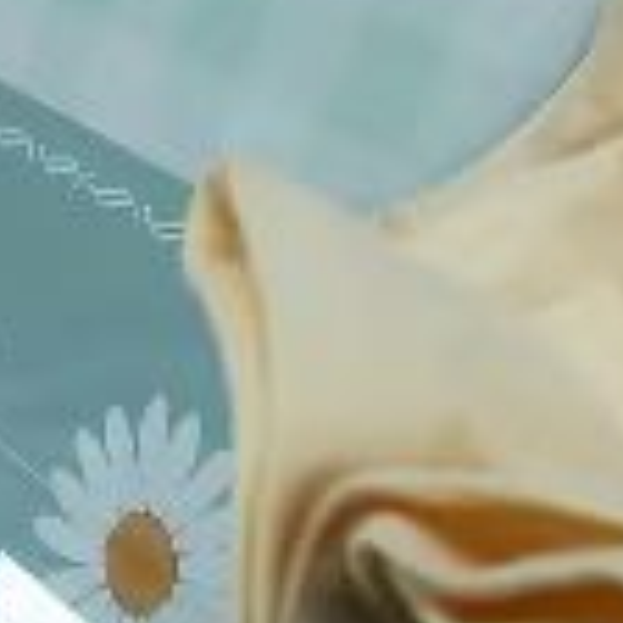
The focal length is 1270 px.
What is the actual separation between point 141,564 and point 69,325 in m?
0.100

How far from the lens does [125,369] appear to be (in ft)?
1.579

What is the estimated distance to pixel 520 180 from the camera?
1.220ft

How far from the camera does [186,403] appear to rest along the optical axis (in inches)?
18.13

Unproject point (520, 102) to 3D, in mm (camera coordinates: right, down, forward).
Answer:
(61, -61, 386)

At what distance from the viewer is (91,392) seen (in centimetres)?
49.1

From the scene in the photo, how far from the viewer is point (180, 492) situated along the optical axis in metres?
0.460

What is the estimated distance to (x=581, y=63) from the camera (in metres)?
0.375

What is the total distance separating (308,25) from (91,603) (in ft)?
0.750

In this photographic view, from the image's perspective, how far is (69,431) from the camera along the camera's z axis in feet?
1.633

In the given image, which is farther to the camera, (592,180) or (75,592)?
(75,592)

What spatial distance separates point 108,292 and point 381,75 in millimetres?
140

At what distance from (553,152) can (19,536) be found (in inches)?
10.61

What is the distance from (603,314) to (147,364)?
19.5 centimetres

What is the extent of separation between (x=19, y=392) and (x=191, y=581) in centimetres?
11.9

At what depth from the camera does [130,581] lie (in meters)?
0.471

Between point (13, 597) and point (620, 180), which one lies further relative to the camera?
point (13, 597)

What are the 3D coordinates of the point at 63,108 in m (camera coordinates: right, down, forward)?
(-0.099, -0.081, 0.514)

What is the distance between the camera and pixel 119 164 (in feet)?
1.612

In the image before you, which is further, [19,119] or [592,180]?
[19,119]

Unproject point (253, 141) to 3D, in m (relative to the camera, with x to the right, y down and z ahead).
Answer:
(-0.021, -0.059, 0.451)
